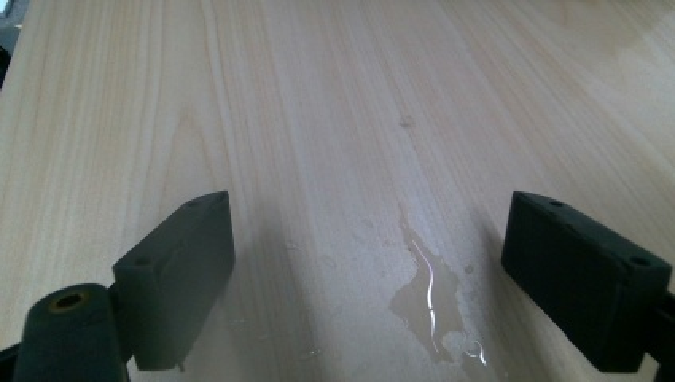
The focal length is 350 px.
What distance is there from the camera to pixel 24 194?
0.114m

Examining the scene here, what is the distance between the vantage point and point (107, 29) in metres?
0.156

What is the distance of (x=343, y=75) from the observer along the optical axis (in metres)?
0.139

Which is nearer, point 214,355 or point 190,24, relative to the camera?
point 214,355

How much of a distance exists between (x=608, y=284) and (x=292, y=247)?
2.96 inches

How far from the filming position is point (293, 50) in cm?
14.8

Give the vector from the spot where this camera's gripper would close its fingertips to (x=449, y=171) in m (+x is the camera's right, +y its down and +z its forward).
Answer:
(0.029, -0.013, 0.005)

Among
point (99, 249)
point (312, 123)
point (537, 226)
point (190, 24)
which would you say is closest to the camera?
point (537, 226)

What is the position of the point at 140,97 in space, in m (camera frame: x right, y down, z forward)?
(-0.077, -0.036, 0.135)

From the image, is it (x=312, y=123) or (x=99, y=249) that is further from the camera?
(x=312, y=123)

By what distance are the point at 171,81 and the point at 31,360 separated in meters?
0.117

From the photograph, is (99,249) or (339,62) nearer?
(99,249)

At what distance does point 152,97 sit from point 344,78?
0.076 meters

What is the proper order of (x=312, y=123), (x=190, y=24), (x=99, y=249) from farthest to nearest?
(x=190, y=24) > (x=312, y=123) > (x=99, y=249)

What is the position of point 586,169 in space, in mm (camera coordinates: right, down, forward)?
(85, -7, 117)

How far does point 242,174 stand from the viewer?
0.117m

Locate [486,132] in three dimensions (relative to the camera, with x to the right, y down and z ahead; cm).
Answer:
(5.4, -2.1, 12.5)

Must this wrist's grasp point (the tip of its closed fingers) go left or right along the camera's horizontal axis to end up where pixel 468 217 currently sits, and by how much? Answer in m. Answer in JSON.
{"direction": "right", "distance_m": 0.033}

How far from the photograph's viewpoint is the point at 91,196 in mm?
113

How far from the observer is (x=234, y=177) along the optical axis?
0.382ft

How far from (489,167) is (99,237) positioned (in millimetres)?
128

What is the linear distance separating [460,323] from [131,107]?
137 millimetres

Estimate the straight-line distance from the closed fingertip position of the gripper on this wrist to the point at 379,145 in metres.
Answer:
0.025

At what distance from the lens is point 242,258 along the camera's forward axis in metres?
0.103

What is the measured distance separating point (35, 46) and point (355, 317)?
0.176 m

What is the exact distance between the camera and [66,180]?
116 mm

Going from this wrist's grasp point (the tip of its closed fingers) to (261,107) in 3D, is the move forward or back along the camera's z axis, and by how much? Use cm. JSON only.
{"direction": "forward", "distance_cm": 1.9}
